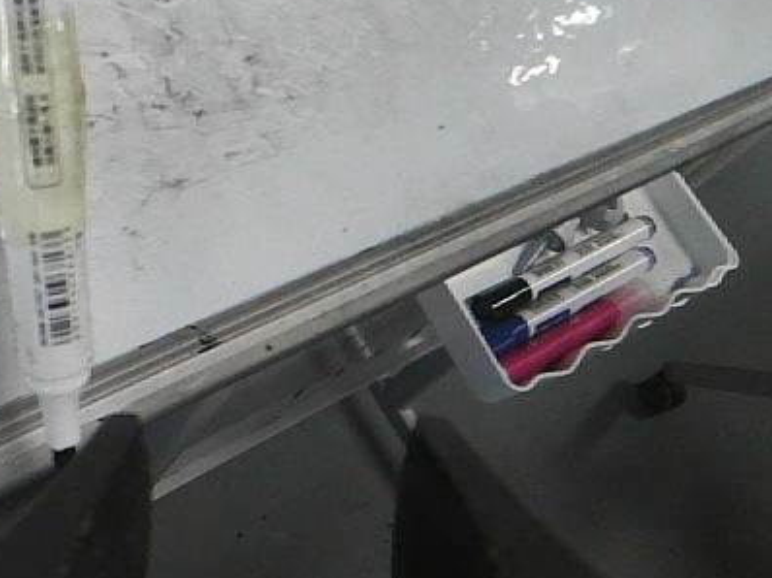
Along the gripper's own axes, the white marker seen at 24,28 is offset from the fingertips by 4.3 cm to the left, 4.4 cm up and 6.7 cm forward.
